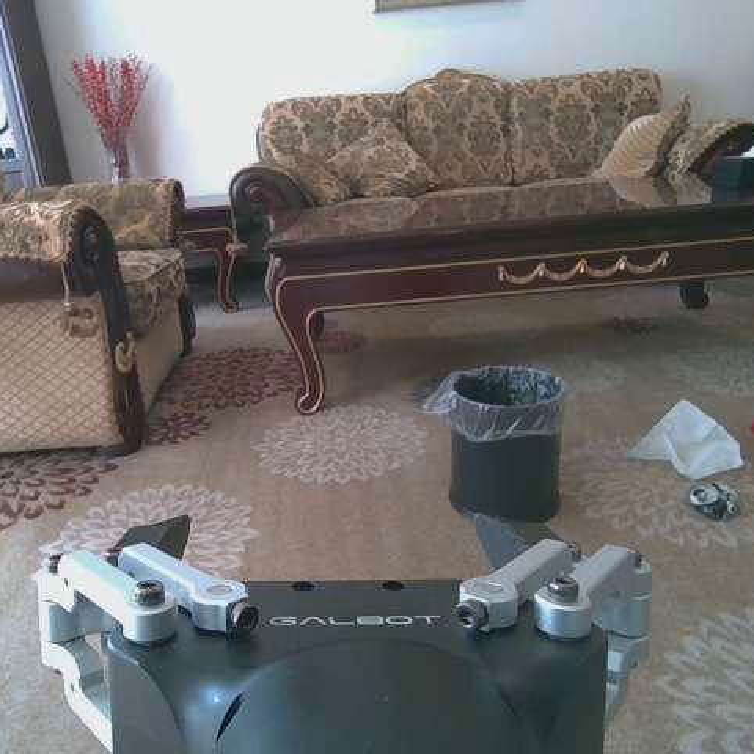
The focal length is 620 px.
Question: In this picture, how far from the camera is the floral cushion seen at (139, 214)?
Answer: Estimated at 220.0 centimetres.

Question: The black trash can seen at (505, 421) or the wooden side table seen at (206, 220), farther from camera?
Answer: The wooden side table lies farther out.

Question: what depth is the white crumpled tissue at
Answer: Roughly 135.1 centimetres.

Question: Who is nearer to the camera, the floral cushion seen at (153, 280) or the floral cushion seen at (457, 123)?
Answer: The floral cushion seen at (153, 280) is closer.

